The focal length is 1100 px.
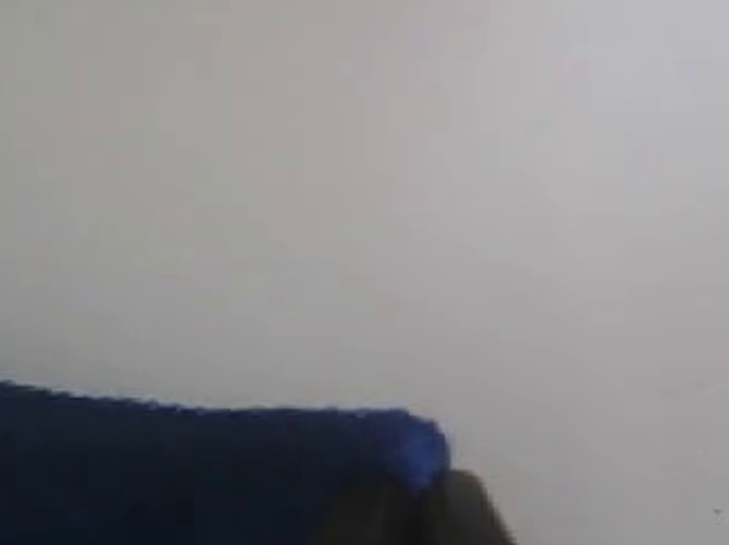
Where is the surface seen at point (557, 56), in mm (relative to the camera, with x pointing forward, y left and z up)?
(350, -62, 69)

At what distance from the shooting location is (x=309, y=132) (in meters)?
0.323

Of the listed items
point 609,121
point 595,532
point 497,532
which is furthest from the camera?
point 609,121

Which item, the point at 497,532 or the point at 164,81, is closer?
the point at 497,532

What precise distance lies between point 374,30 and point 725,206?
0.399 ft

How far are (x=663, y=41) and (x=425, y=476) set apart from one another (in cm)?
27.9

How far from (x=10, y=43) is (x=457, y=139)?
0.132m

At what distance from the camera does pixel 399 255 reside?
310mm

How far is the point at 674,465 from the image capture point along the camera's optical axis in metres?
0.297

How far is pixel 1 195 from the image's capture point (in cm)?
29.8

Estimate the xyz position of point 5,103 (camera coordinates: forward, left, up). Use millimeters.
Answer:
(310, 99, 47)

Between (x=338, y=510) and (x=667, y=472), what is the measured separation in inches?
8.33

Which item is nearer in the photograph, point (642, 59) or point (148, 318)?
point (148, 318)

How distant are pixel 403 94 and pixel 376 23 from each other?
0.027 meters

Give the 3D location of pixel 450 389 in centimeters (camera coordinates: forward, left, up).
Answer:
(29.5, -2.3, -3.2)

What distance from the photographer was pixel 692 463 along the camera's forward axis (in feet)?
0.978

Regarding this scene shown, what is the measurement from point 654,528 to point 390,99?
0.145m

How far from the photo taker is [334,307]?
30.0cm

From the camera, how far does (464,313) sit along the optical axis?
30.5 cm

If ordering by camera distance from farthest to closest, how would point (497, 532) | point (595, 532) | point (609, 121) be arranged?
1. point (609, 121)
2. point (595, 532)
3. point (497, 532)

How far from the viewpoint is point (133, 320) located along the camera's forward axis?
289mm

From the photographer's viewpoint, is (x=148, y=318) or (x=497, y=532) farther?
(x=148, y=318)

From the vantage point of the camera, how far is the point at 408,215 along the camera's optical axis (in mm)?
316
